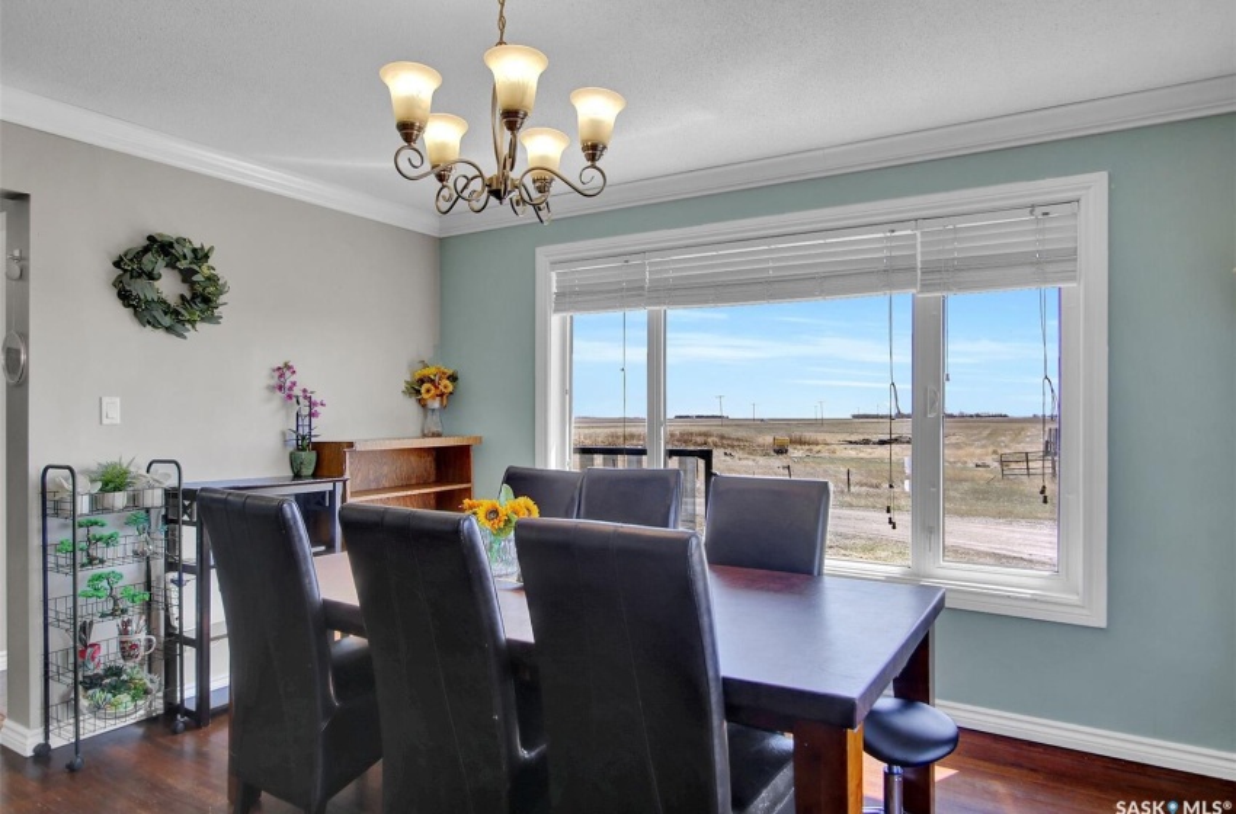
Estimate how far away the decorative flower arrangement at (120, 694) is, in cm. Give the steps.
Endpoints: (81, 686), (159, 686)
Actual size ≈ 29.6 cm
Size in pixels = 159 − 81 = 78 px
Focal length ≈ 740 px
Depth = focal length × actual size / size in pixels = 740 × 29.6 / 78 = 280.8 cm
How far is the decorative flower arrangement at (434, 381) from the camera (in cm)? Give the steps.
Endpoints: (410, 371), (454, 393)
Actual size ≈ 28.3 cm
Size in pixels = √((454 − 410)² + (393 − 371)²) = 49 px
Depth = focal length × actual size / size in pixels = 740 × 28.3 / 49 = 427.4 cm
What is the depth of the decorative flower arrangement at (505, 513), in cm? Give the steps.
Endpoints: (462, 506), (539, 516)
Actual size ≈ 23.6 cm
Size in pixels = √((539 − 462)² + (516 − 506)²) = 78 px
Depth = focal length × actual size / size in pixels = 740 × 23.6 / 78 = 223.9 cm
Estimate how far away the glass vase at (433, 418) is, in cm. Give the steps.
Endpoints: (432, 399), (432, 437)
Actual size ≈ 22.3 cm
Size in pixels = 437 − 399 = 38 px
Depth = focal length × actual size / size in pixels = 740 × 22.3 / 38 = 434.3 cm
